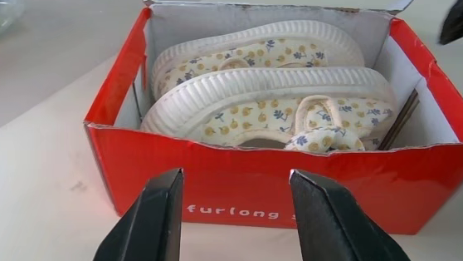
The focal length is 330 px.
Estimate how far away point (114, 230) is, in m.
0.07
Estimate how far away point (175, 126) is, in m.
0.18
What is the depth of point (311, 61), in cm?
22.8
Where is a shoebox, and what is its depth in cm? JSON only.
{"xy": [234, 186], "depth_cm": 16.5}
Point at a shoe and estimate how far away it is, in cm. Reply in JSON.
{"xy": [286, 43], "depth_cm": 23.0}
